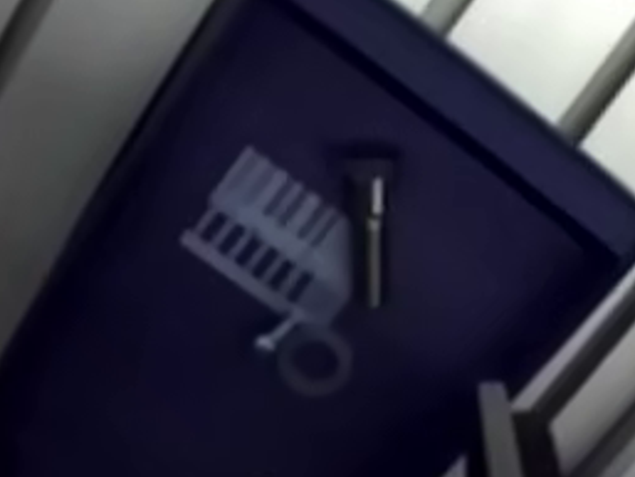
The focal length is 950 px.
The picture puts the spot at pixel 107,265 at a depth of 28 cm.
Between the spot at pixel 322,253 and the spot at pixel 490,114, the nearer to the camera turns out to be the spot at pixel 490,114.
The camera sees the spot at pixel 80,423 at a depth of 30 cm.
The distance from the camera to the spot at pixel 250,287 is 28 cm.
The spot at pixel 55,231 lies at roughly 28 cm from the camera.
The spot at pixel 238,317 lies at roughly 28 cm from the camera.
